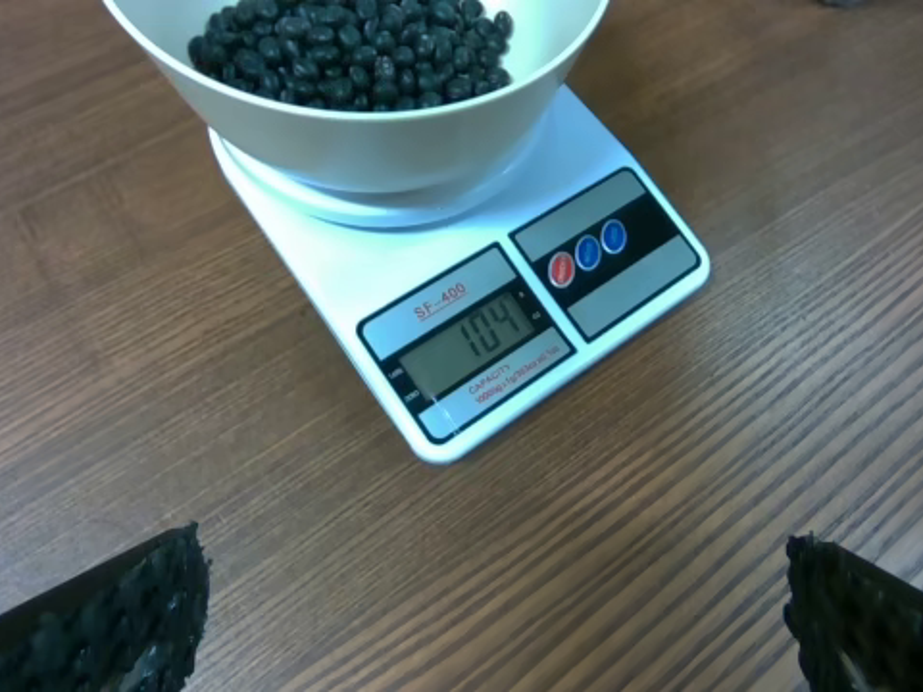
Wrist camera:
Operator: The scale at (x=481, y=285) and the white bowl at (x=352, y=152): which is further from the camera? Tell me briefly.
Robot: My answer is the scale.
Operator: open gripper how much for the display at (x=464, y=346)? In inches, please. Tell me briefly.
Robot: Roughly 0.8 inches.
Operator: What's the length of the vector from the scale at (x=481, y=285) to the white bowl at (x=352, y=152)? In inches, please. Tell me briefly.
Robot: Estimated: 3.1 inches.
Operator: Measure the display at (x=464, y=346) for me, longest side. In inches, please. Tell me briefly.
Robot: Around 2.0 inches, longest side.
